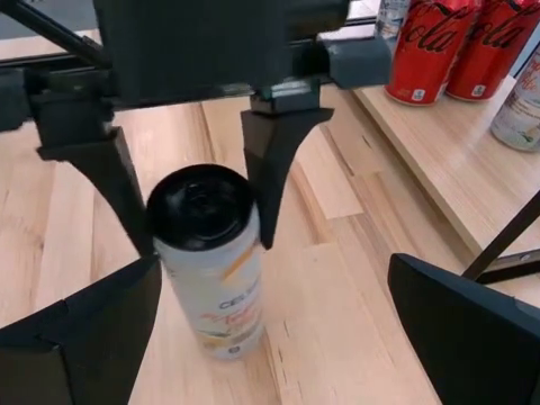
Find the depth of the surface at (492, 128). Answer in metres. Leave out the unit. 0.398
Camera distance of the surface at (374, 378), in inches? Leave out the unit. 11.0
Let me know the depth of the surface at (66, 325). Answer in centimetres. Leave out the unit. 6.1
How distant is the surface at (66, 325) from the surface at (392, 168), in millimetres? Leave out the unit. 411
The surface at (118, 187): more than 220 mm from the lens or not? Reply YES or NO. NO
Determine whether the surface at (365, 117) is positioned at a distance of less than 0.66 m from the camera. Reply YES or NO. YES
